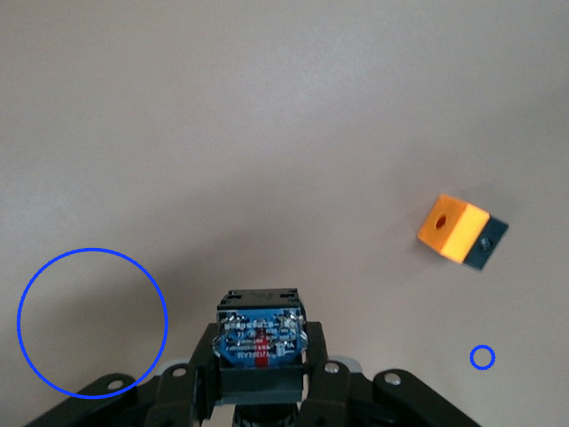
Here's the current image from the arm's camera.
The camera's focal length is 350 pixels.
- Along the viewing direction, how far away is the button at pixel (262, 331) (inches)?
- About 5.3in
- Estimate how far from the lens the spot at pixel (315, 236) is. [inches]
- About 19.8in
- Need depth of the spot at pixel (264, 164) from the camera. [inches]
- About 18.8in
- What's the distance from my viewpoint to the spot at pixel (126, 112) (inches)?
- About 17.8in
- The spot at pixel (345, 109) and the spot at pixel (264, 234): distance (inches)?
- About 8.2in
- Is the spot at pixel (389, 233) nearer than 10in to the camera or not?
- No
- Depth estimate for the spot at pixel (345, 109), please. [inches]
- About 18.2in
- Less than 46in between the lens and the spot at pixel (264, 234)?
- Yes
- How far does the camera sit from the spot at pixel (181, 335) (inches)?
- About 20.9in
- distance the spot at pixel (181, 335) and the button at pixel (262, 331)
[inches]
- About 17.7in
